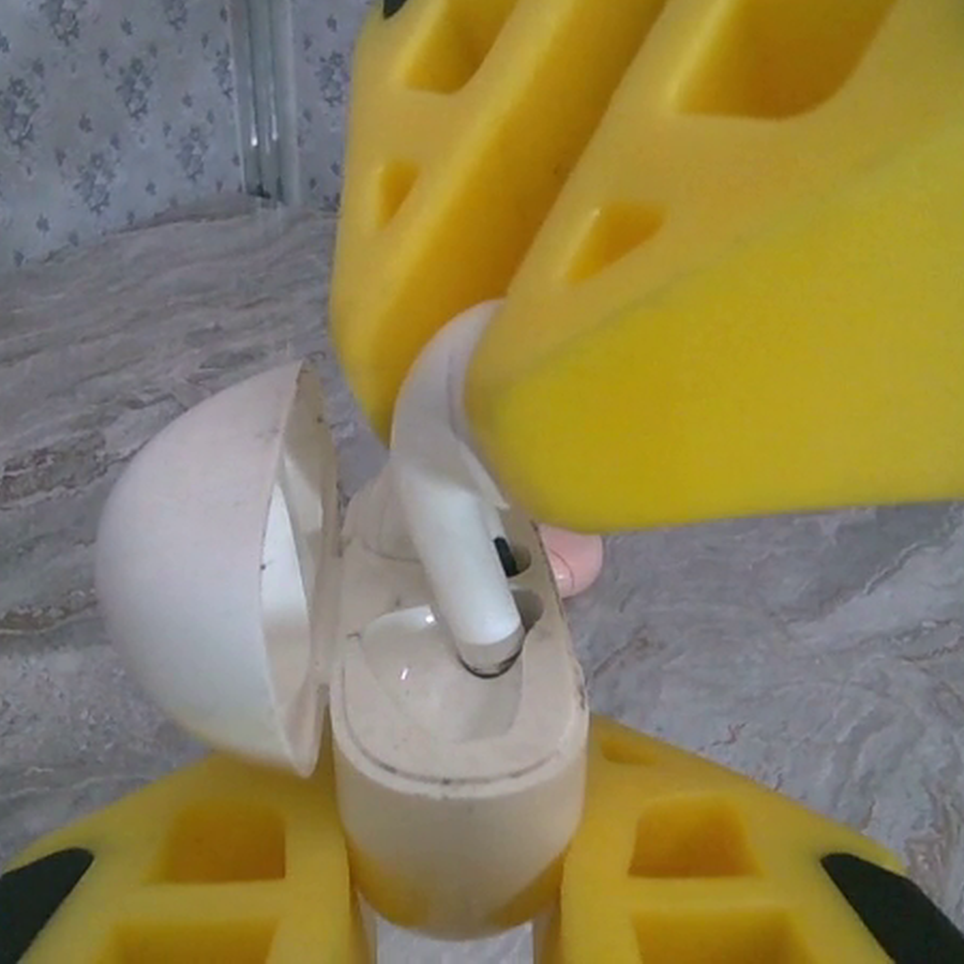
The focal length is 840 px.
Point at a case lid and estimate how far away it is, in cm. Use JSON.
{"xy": [193, 581], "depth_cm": 5.6}
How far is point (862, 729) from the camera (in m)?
0.300
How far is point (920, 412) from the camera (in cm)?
4.7
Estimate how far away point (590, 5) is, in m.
0.062
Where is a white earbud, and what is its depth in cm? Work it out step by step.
Position in the image: (442, 472)
Edge pixels: (438, 334), (461, 659)
Span in pixels = sqrt((461 - 438)^2 + (659 - 334)^2) = 326 px
Actual span: about 2.6 cm
Distance = focal length * actual span / span in pixels = 840 * 2.6 / 326 = 6.7 cm
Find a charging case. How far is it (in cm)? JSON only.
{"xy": [453, 772], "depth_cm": 5.8}
